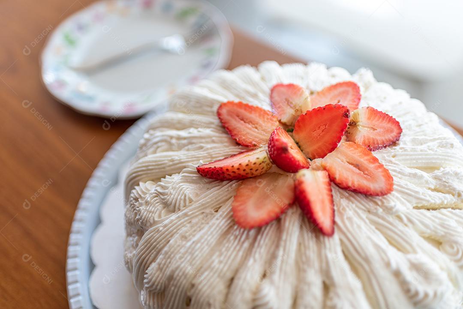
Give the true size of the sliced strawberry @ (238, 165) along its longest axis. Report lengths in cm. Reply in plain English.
Maybe 3.8 centimeters.
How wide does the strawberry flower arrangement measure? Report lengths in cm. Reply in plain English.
Close to 11.0 centimeters.
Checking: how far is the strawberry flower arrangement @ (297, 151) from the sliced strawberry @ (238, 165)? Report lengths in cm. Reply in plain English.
Just about 3.3 centimeters.
